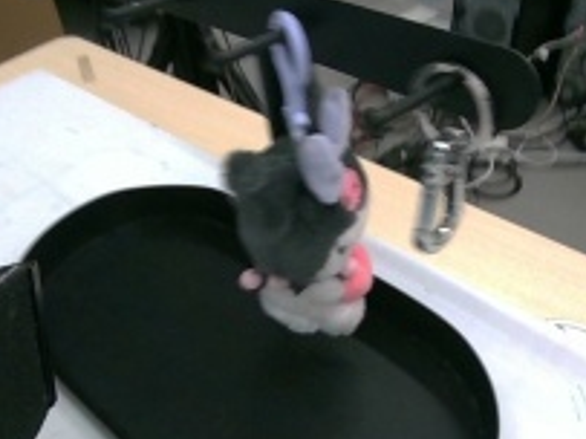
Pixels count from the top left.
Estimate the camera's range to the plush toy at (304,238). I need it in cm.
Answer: 25.2 cm
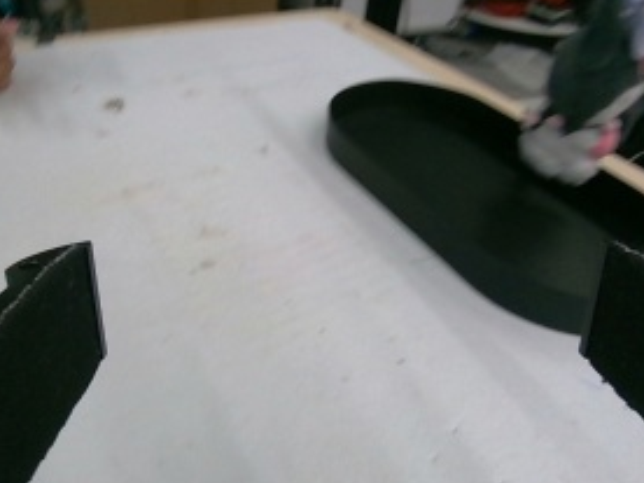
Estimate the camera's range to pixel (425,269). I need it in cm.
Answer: 32.7 cm
